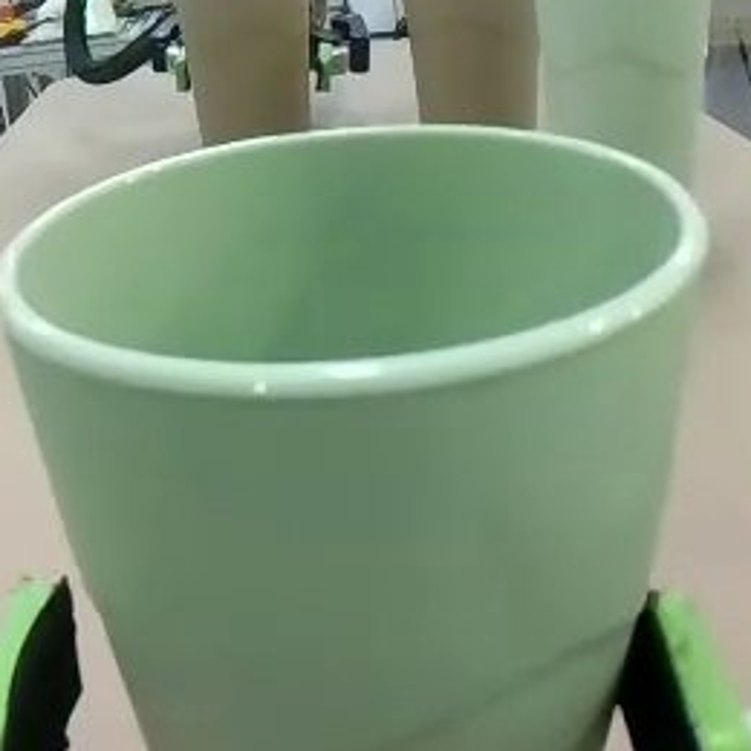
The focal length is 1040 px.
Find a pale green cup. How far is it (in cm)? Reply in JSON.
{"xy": [350, 379], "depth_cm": 8.0}
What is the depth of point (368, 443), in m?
0.081
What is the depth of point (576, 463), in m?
0.088
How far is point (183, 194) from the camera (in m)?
0.131
